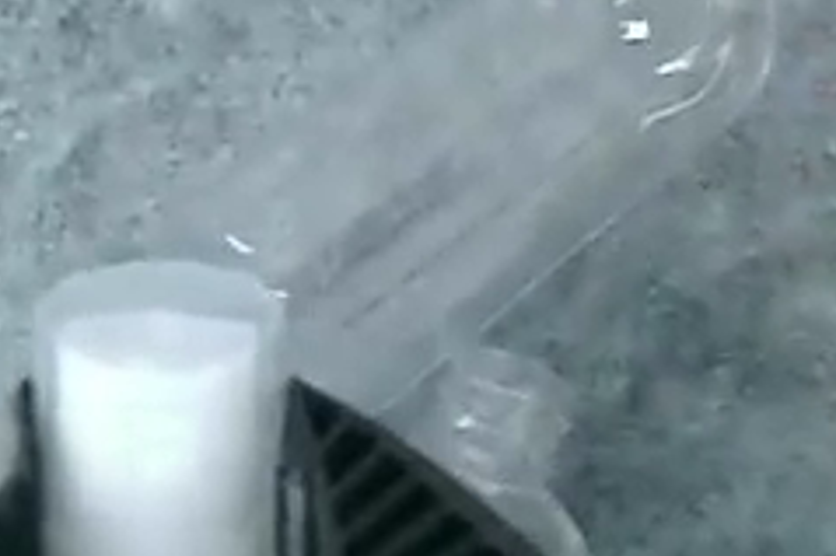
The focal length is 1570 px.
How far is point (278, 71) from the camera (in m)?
0.287
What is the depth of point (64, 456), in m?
0.128
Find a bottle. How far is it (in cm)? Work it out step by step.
Location: (431, 190)
Opposite edges: (435, 22), (607, 225)
Size in the image = √((607 - 435)² + (225 - 22)²) = 266 px
Real size ≈ 4.8 cm
Depth = focal length × real size / size in the image = 1570 × 4.8 / 266 = 28.3 cm
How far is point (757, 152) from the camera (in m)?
0.279
